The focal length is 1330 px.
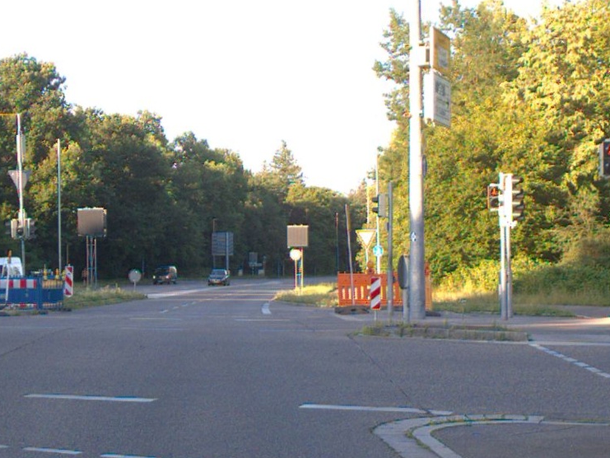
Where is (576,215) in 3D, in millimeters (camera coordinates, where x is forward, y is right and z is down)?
(63161, 12671, -587)

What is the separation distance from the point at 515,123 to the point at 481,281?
388 inches

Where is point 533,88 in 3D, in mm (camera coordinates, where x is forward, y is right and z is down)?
(68712, 11577, -6814)

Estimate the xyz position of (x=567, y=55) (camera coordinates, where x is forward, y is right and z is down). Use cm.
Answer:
(6673, 1290, -812)

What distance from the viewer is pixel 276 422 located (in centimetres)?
1189

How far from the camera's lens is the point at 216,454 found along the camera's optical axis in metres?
10.1

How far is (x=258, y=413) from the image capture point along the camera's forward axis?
1253cm

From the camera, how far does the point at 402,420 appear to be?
12226mm

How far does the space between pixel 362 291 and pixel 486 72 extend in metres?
41.7

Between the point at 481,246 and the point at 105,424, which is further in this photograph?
the point at 481,246

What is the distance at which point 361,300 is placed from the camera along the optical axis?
3946cm

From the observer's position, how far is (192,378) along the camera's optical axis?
1586 cm

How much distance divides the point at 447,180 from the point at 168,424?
50668mm

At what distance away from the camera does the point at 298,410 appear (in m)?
12.8

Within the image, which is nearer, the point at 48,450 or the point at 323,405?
the point at 48,450

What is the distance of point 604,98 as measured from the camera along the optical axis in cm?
5906

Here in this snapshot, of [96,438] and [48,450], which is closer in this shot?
[48,450]

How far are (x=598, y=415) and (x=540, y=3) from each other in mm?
57558

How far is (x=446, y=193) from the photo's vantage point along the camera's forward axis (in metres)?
60.7

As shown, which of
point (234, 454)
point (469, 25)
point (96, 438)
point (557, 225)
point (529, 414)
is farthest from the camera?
point (469, 25)

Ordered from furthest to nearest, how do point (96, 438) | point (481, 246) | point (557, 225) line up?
1. point (557, 225)
2. point (481, 246)
3. point (96, 438)

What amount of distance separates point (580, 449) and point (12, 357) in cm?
1113

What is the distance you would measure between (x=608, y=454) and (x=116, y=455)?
12.2ft
